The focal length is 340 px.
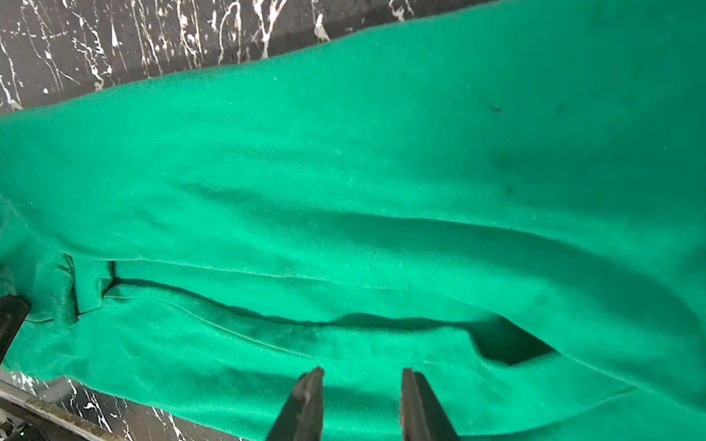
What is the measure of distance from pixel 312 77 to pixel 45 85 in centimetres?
20.6

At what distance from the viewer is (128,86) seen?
188 millimetres

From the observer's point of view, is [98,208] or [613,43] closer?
[613,43]

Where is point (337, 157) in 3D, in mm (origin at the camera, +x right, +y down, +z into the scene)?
(-7, -26, 148)

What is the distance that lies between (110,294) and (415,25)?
0.27m

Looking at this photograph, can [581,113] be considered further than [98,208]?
No

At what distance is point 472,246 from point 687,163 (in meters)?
0.07

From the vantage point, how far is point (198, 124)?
17.2 centimetres

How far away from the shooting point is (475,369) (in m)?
0.16

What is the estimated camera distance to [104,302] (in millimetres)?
263

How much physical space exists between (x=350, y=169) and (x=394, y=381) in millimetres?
106

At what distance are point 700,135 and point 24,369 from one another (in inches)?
20.91

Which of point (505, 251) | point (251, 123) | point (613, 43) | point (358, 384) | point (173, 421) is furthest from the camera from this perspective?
point (173, 421)

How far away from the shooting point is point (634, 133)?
0.353ft

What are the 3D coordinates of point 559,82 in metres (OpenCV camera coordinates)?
(0.070, -0.044, 0.111)

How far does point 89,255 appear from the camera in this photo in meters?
0.24

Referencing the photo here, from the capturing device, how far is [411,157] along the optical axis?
136mm

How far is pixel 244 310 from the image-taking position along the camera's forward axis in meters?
0.21

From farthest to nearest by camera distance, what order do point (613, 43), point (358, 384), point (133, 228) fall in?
point (133, 228)
point (358, 384)
point (613, 43)

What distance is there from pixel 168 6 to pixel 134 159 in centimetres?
8.1

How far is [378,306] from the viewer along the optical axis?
167 millimetres

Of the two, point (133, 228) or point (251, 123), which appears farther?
point (133, 228)

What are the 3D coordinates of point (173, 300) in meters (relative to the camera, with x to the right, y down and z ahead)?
(-0.114, 0.047, 0.225)
